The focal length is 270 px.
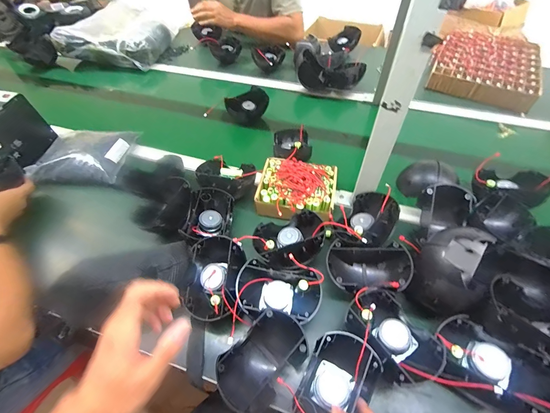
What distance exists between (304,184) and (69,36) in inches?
43.82

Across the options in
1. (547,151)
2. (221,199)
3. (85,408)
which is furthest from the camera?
(547,151)

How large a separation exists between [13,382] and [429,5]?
3.263 ft

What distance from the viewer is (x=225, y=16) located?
3.496 ft

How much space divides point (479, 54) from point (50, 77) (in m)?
1.67

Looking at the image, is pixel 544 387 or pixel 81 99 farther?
pixel 81 99

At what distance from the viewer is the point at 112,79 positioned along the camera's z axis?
116.7 centimetres

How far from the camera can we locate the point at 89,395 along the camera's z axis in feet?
0.88

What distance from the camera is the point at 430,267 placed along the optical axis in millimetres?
438

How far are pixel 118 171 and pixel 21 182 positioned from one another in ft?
0.67

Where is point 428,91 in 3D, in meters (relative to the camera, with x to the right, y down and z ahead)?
(0.526, -0.395, 0.932)

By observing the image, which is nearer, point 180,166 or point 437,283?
point 437,283

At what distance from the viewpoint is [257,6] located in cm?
117.7

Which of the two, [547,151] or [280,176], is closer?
[280,176]

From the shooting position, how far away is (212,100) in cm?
134.3

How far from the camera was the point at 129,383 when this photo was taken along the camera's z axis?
0.27 metres

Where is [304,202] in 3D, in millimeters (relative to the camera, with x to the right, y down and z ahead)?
(61, -8, 558)

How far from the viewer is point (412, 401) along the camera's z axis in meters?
0.39

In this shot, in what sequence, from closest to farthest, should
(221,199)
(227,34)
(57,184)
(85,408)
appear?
(85,408) → (221,199) → (57,184) → (227,34)

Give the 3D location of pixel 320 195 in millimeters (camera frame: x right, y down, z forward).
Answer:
(95, -23, 565)

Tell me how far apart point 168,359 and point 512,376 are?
0.46 meters

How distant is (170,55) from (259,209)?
0.93 meters

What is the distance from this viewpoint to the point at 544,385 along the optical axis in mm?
344
